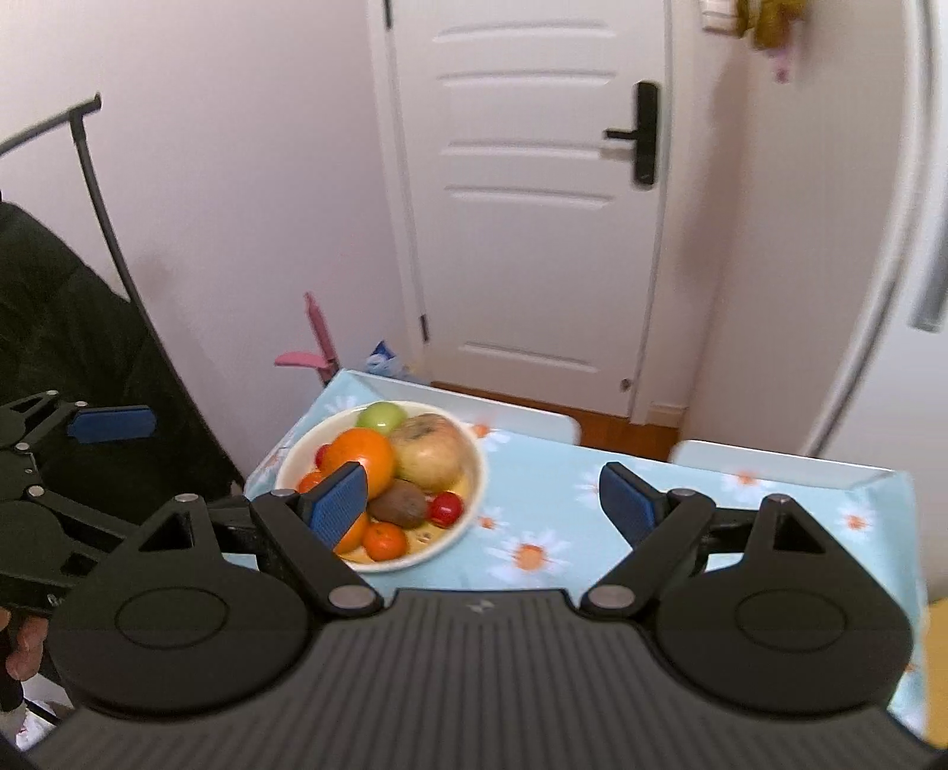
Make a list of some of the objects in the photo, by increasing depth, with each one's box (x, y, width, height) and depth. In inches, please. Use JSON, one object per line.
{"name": "orange fruit", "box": [362, 522, 46, 40], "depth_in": 13.0}
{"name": "orange fruit", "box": [321, 428, 74, 72], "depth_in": 13.1}
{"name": "orange fruit", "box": [333, 512, 37, 42], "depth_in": 13.2}
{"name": "brown potato", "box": [367, 479, 60, 50], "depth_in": 13.4}
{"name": "small red fruit", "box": [428, 492, 36, 36], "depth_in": 14.1}
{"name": "white bowl", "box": [276, 401, 212, 172], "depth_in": 16.2}
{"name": "green apple", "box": [356, 402, 52, 35], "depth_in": 16.5}
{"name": "pink plastic object", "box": [274, 292, 66, 93], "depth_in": 26.3}
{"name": "black door handle", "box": [603, 81, 56, 106], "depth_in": 37.3}
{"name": "white door", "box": [393, 0, 274, 415], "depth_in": 49.2}

